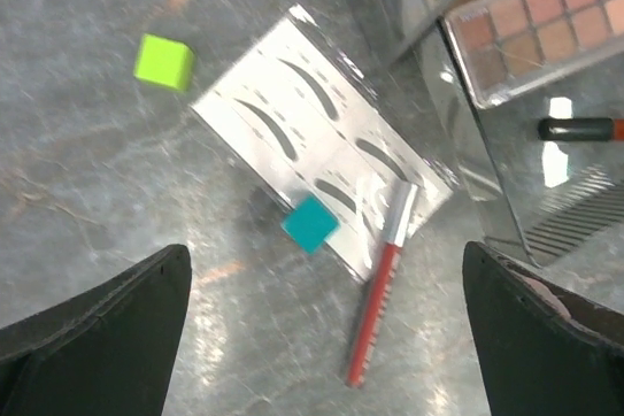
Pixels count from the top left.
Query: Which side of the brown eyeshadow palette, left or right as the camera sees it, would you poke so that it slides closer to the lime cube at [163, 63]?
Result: right
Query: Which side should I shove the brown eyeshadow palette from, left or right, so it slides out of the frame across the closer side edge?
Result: left
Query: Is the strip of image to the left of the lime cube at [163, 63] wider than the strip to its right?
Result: no
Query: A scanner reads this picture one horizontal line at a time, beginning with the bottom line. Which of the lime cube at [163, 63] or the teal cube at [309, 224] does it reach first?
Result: the teal cube
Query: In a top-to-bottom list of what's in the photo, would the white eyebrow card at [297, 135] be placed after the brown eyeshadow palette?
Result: yes
